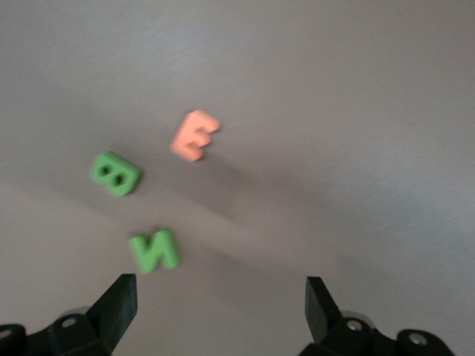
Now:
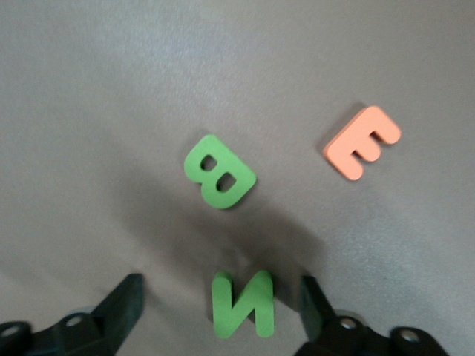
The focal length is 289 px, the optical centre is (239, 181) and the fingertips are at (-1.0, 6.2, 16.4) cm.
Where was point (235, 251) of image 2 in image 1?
[140, 217]
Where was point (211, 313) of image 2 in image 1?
[133, 258]
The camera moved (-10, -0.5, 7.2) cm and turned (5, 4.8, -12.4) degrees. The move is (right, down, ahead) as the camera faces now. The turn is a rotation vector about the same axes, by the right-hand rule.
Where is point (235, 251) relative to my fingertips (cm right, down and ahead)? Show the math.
Same point in image 1: (140, 217)
Lens distortion: small
With the camera's turn undone = (140, 217) rotated by (-5, -4.8, 12.4) degrees = (102, 218)
Disparity in x = 102 - 235 = -133 px
Pixels from centre = 102 - 239 = -137 px
Depth = (focal length * move right - pixels from centre * move ahead) / disparity = (289 * (-10) - (-137) * 7.2) / (-133) = (-2890 - (-986.4)) / (-133) = -1903.6 / (-133) = 14.3 cm
Right of the camera = (x - centre x) * depth / focal length = (235 - 239) * 14.3 / 289 = -0.2 cm
Down from the camera = (y - centre y) * depth / focal length = (251 - 181) * 14.3 / 289 = 3.5 cm
Offset = (right, down, depth) - fingertips = (-0.2, 3.5, 14.3) - (-1.0, 6.2, 16.4) = (0.8, -2.7, -2.1) cm
Between the fingers? no
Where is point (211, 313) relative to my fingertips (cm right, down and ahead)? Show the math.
Same point in image 1: (133, 258)
Lens distortion: small
With the camera's turn undone = (133, 258) rotated by (-5, -4.8, 12.4) degrees = (84, 260)
Disparity in x = 84 - 211 = -127 px
Pixels from centre = 84 - 239 = -155 px
Depth = (focal length * move right - pixels from centre * move ahead) / disparity = (289 * (-10) - (-155) * 7.2) / (-127) = (-2890 - (-1116)) / (-127) = -1774 / (-127) = 14.0 cm
Right of the camera = (x - centre x) * depth / focal length = (211 - 239) * 14.0 / 289 = -1.4 cm
Down from the camera = (y - centre y) * depth / focal length = (313 - 181) * 14.0 / 289 = 6.4 cm
Offset = (right, down, depth) - fingertips = (-1.4, 6.4, 14.0) - (-1.0, 6.2, 16.4) = (-0.4, 0.2, -2.4) cm
Between the fingers? maybe
